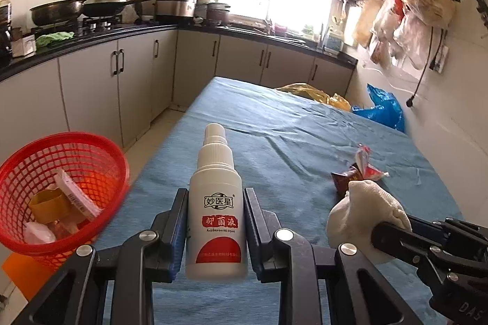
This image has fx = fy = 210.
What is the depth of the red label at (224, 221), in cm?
9.9
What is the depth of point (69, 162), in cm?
28.8
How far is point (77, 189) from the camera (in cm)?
26.4
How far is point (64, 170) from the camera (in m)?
0.28
